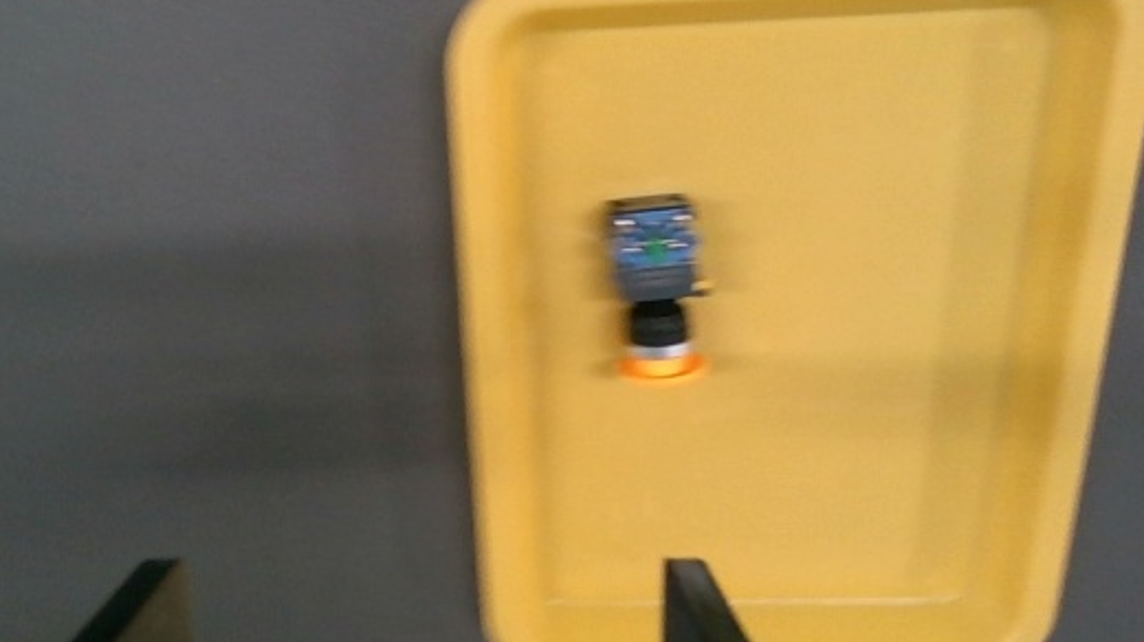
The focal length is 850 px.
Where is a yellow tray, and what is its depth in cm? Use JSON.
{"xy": [900, 130], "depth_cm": 35.4}
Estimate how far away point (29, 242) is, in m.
0.404
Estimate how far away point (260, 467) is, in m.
0.433
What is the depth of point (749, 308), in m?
0.384
